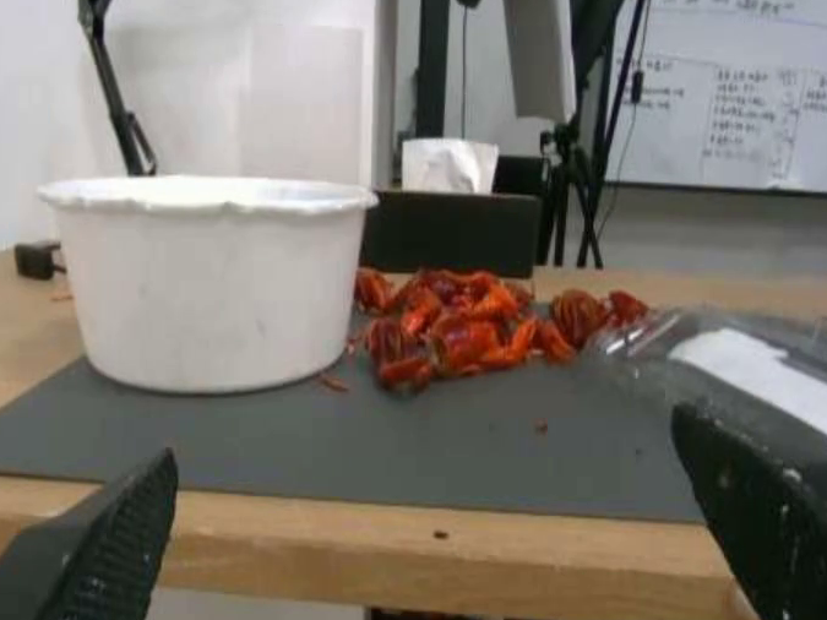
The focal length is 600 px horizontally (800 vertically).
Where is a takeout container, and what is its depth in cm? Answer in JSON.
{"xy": [210, 282], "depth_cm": 34.5}
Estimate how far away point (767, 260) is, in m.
2.755
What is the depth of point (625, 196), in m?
2.724
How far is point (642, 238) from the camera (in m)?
2.766
